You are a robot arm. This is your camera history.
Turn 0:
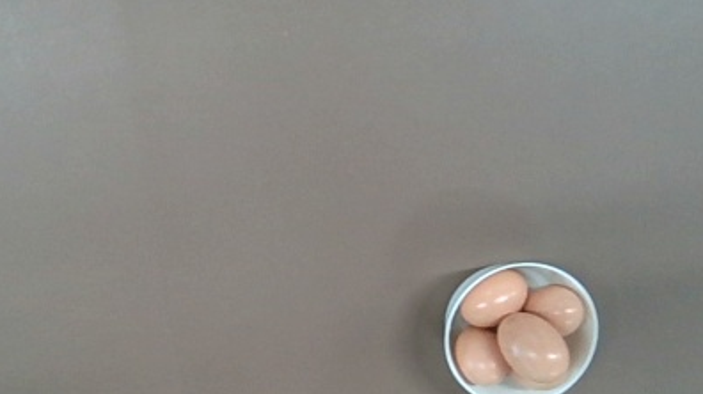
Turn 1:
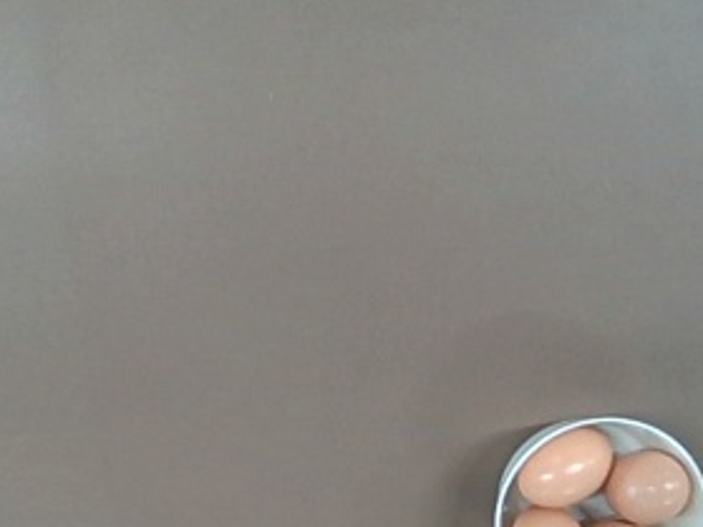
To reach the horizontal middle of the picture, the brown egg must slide left.
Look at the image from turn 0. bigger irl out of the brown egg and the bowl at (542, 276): the bowl
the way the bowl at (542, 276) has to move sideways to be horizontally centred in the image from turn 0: left.
